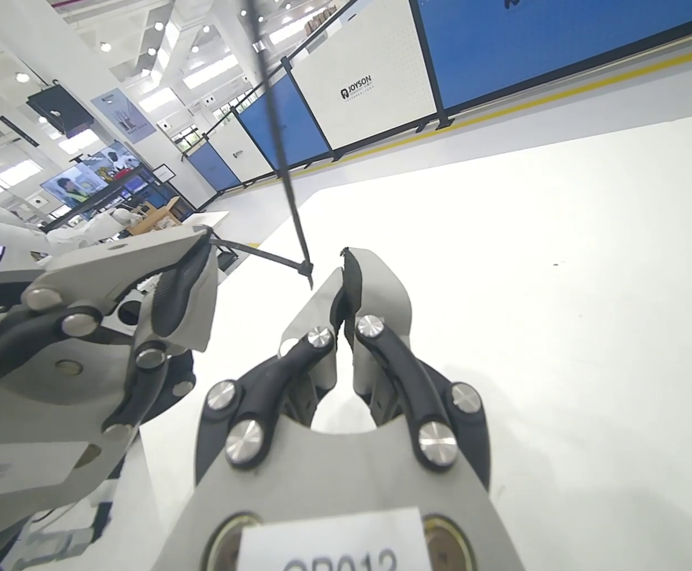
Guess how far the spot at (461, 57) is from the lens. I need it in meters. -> Depth: 1.74 metres.
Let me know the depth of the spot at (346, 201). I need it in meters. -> I'd estimate 0.53 metres.
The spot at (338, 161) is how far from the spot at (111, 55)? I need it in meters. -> They're about 4.60 metres apart.
